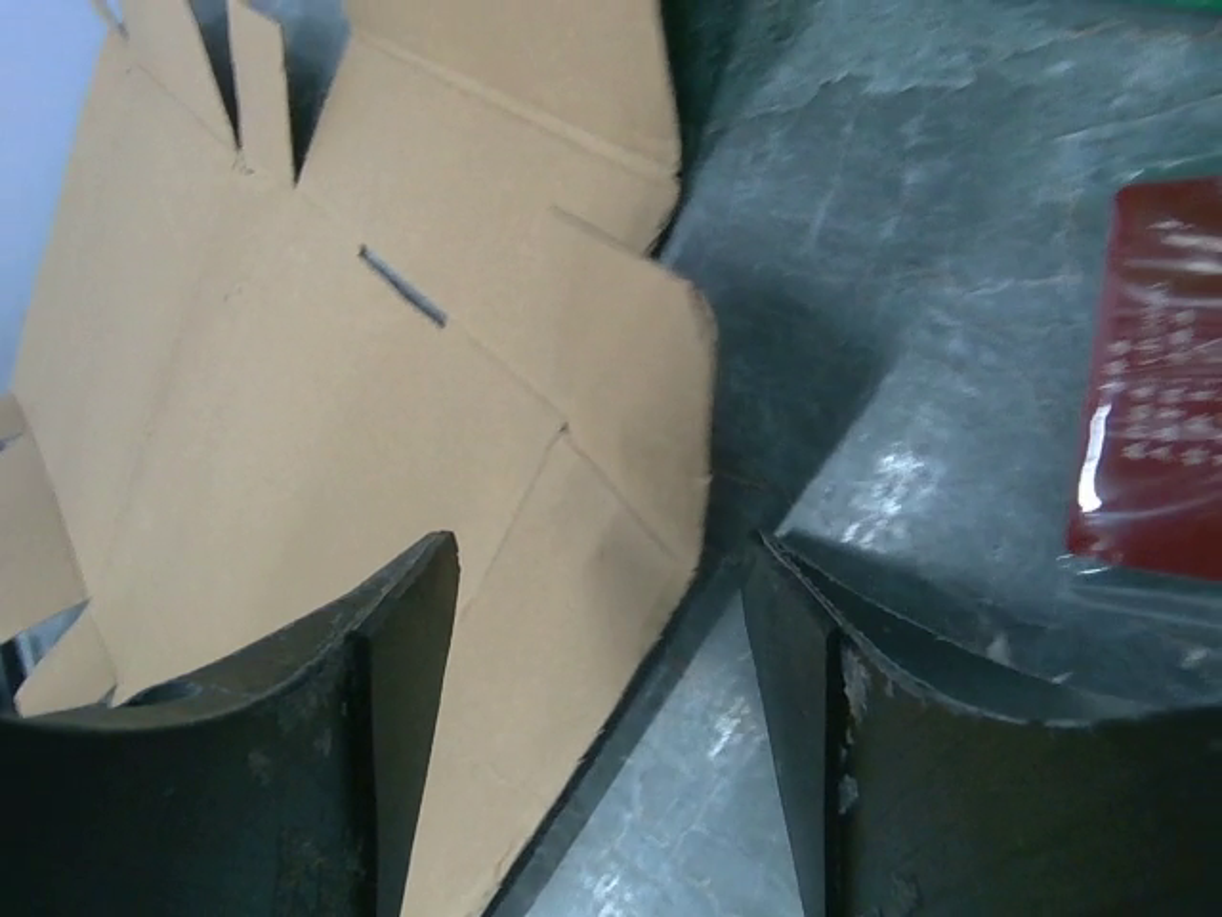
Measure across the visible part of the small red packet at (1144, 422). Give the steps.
Physical size: about 5.9 cm
Endpoints: (1144, 184), (1144, 568)
Size in the image = 568 - 184 = 384 px
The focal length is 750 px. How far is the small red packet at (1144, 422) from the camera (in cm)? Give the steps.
Distance from the camera = focal length * physical size / size in the image = 750 * 5.9 / 384 = 11.5 cm
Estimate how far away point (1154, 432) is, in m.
0.110
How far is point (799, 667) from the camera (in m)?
0.109
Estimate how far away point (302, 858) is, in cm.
7.5
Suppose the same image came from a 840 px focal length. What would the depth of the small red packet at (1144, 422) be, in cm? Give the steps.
Distance from the camera = focal length * physical size / size in the image = 840 * 5.9 / 384 = 12.9 cm
